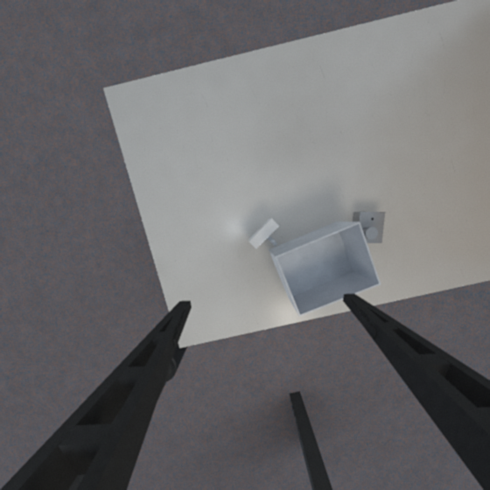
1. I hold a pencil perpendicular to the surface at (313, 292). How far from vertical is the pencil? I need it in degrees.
around 89 degrees
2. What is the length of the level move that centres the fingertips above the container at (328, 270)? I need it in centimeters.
around 17.0 cm
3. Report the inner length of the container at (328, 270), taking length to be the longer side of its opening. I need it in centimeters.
around 17.1 cm
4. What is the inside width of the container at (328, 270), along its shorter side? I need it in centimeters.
around 13.0 cm
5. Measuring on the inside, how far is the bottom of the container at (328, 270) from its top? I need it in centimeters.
around 9.1 cm
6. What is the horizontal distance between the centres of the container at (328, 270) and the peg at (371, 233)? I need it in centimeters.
around 13.4 cm
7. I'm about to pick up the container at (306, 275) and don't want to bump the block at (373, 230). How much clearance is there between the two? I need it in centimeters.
around 1.7 cm
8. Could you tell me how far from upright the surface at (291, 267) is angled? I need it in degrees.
around 90 degrees
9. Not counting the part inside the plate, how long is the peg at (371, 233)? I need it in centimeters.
around 1.8 cm
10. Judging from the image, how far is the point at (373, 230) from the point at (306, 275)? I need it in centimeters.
around 17.6 cm
